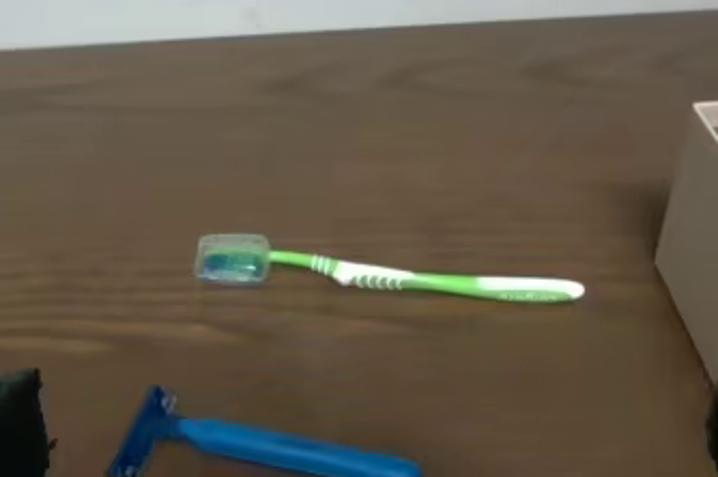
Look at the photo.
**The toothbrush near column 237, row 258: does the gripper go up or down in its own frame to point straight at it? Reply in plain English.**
You'd move down.

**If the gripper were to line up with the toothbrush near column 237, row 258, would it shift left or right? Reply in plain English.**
That's left.

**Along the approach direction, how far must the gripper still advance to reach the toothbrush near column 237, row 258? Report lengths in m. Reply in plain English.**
That'd be 0.218 m.

